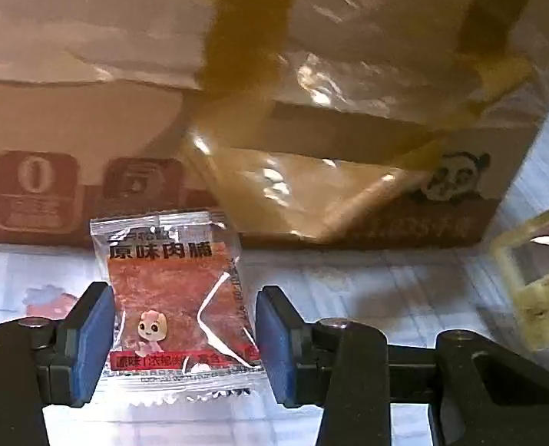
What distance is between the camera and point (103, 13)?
19.0 cm

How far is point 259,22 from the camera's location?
20.7cm

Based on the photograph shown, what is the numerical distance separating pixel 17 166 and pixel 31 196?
0.055 ft

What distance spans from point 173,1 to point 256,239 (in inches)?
5.06

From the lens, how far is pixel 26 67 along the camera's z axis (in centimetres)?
19.6

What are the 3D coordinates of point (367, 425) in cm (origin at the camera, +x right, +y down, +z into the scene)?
(1.3, 2.7, 7.3)

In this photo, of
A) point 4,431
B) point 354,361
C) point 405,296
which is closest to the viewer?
point 4,431

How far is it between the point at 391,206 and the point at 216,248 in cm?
14.5

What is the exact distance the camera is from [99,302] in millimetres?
116

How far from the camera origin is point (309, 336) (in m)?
0.10

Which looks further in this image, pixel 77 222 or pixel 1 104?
pixel 77 222

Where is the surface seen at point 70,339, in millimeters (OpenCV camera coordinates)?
(-36, 22, 97)

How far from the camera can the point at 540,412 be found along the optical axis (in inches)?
2.83

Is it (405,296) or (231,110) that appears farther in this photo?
(405,296)

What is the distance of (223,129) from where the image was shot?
9.26 inches

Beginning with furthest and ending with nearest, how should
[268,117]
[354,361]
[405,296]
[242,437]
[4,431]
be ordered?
[405,296] → [268,117] → [242,437] → [354,361] → [4,431]

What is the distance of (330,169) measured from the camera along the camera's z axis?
0.26m

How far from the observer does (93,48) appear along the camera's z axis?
0.20 metres

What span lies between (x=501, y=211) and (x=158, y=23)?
263mm

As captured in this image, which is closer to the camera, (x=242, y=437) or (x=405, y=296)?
(x=242, y=437)

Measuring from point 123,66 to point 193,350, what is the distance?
116mm

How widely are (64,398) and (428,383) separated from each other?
62 mm

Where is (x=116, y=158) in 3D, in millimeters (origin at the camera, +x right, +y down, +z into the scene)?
(-66, -27, 234)
